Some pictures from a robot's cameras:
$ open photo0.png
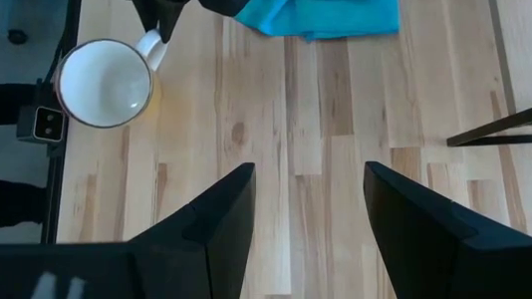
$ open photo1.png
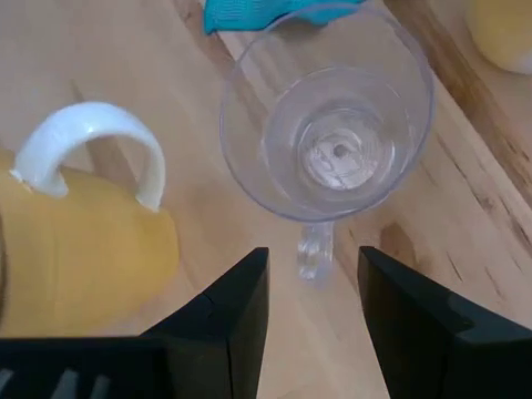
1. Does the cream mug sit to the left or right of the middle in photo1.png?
Left
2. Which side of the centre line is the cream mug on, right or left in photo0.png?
Left
